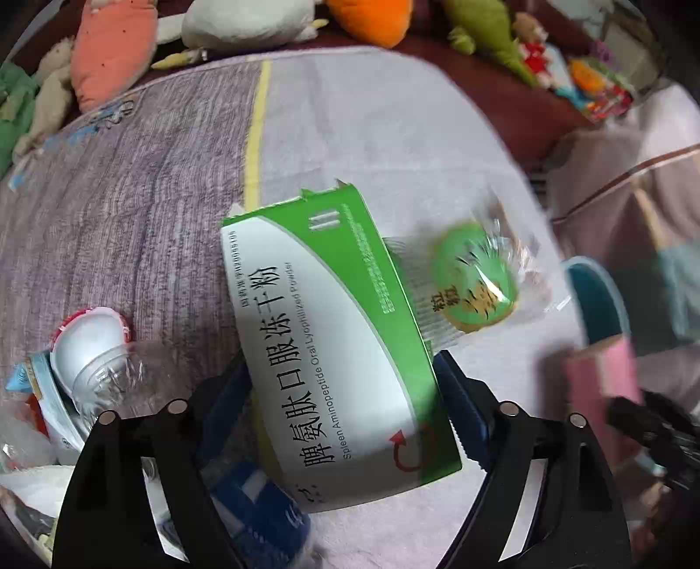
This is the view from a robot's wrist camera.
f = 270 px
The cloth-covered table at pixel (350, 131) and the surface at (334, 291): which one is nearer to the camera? the surface at (334, 291)
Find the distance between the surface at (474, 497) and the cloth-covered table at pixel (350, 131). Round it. roughly 29 centimetres
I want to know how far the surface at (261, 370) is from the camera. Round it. roughly 9 centimetres
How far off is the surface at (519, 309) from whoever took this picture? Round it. roughly 16 centimetres
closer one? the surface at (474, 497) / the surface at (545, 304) the surface at (474, 497)
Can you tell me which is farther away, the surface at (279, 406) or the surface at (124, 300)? the surface at (124, 300)
